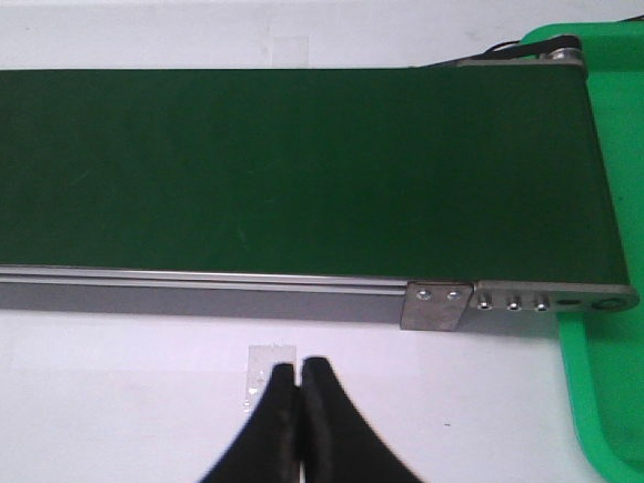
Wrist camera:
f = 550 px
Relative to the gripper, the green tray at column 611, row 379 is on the right.
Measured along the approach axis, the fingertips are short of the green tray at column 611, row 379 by 7.0 inches.
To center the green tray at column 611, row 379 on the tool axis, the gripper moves 7.0 inches to the right and 4.3 inches down.
